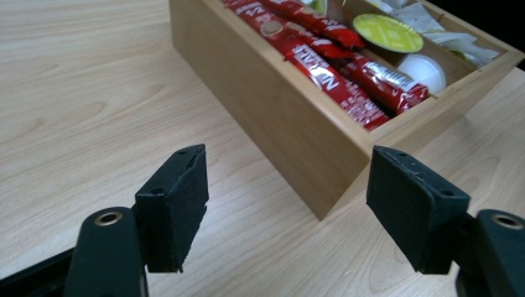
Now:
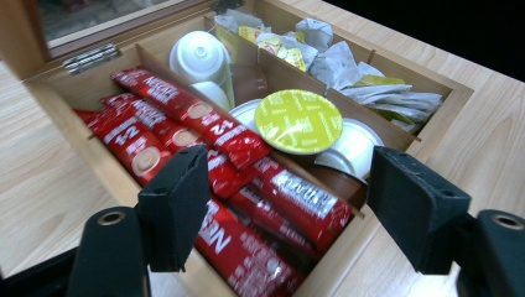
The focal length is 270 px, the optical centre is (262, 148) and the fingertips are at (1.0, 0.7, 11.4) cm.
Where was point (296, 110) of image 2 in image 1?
[386, 26]
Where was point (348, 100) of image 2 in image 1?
[422, 37]
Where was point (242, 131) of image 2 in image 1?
[344, 28]
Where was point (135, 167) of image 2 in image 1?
[263, 31]
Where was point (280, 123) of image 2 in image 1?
[375, 29]
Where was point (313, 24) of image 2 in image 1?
out of view
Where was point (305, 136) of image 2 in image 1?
[394, 41]
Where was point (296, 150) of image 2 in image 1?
[388, 47]
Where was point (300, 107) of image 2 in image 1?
[389, 25]
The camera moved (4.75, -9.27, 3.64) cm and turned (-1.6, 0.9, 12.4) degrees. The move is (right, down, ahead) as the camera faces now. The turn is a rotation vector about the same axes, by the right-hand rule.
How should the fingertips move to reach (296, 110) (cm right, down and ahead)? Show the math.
Match in image 1: (386, 26)
Lens distortion: small
With the camera's turn undone = (386, 26) rotated by (1.6, -0.9, -12.4) degrees = (353, -6)
Shift in y = -6 − 110 = -116 px
Pixels from centre = -6 − 148 = -154 px
Depth = (focal length × move down − pixels from centre × move ahead) ÷ shift = (270 × (-9.27) − (-154) × 3.64) ÷ (-116) = (-2502.9 − (-560.56)) ÷ (-116) = -1942.34 ÷ (-116) = 16.7 cm
Right of the camera = (x − centre x) × depth ÷ focal length = (296 − 262) × 16.7 ÷ 270 = 2.1 cm
Down from the camera = (y − centre y) × depth ÷ focal length = (110 − 148) × 16.7 ÷ 270 = -2.4 cm
From the fingertips = (right, down, depth) − fingertips = (2.1, -2.4, 16.7) − (1.0, 0.7, 11.4) = (1.1, -3.1, 5.3) cm
Between the fingers? no
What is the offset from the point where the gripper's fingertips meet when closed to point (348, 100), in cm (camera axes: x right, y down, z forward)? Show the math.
Match in image 1: (422, 37)
Lens distortion: small
With the camera's turn undone = (422, 37) rotated by (1.6, -0.9, -12.4) degrees = (390, -3)
Shift in y = -3 − 100 = -103 px
Pixels from centre = -3 − 148 = -151 px
Depth = (focal length × move down − pixels from centre × move ahead) ÷ shift = (270 × (-9.27) − (-151) × 3.64) ÷ (-103) = (-2502.9 − (-549.64)) ÷ (-103) = -1953.26 ÷ (-103) = 19.0 cm
Right of the camera = (x − centre x) × depth ÷ focal length = (348 − 262) × 19.0 ÷ 270 = 6.1 cm
Down from the camera = (y − centre y) × depth ÷ focal length = (100 − 148) × 19.0 ÷ 270 = -3.4 cm
From the fingertips = (right, down, depth) − fingertips = (6.1, -3.4, 19.0) − (1.0, 0.7, 11.4) = (5.1, -4.1, 7.6) cm
Between the fingers? no
